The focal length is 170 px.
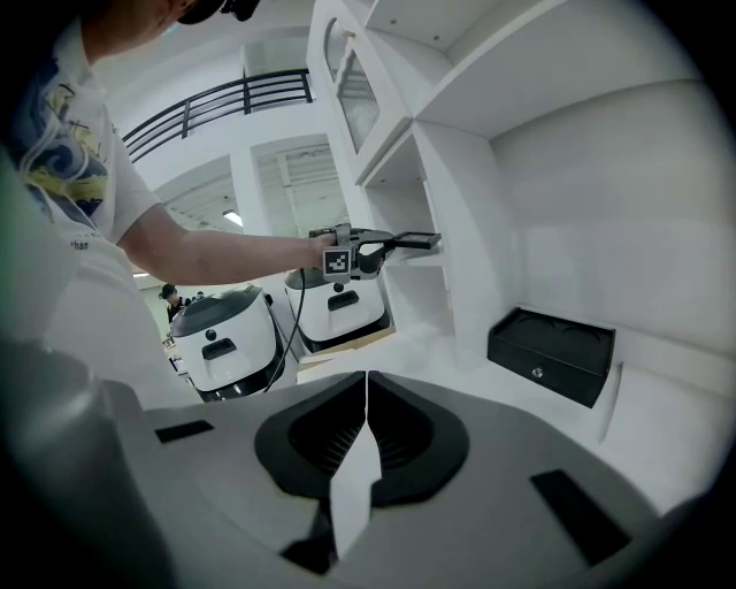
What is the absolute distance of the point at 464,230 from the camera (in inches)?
10.42

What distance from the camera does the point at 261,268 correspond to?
0.28 meters

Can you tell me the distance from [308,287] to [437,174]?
732 millimetres

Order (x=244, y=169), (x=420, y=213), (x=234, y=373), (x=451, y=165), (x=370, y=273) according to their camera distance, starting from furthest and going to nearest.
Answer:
(x=244, y=169), (x=234, y=373), (x=420, y=213), (x=370, y=273), (x=451, y=165)

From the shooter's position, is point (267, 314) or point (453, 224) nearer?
point (453, 224)

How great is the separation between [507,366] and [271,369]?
3.030ft

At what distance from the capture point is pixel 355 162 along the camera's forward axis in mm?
408

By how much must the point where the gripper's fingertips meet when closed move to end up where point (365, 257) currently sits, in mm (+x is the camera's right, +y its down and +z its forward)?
(-2, -127, 266)

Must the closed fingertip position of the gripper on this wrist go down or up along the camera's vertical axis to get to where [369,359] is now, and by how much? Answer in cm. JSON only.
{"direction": "down", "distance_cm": 14.3}

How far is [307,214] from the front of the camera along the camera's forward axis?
3529mm

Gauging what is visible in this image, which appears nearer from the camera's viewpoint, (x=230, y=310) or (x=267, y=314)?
(x=230, y=310)

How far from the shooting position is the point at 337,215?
379.9 cm

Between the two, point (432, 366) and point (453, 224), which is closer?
point (453, 224)

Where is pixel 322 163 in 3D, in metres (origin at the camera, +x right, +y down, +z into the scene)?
(-0.713, -1.949, 2.274)

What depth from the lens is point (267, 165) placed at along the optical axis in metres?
1.79

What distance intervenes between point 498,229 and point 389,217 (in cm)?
29.6

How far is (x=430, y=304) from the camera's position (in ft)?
1.93

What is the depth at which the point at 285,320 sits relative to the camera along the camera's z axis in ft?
4.10

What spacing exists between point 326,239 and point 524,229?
431 mm

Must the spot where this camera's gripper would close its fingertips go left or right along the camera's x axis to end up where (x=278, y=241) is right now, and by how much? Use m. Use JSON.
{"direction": "left", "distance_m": 0.157}

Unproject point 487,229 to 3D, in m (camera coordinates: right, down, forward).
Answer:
(0.223, -0.117, 0.283)

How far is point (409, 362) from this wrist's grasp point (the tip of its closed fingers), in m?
0.36

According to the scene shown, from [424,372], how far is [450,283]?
22.3cm

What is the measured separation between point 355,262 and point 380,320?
2.201ft

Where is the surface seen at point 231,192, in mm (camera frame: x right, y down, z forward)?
(-2148, -1540, 2086)

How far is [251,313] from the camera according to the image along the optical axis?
728mm

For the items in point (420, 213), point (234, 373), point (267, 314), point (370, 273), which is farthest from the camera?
point (267, 314)
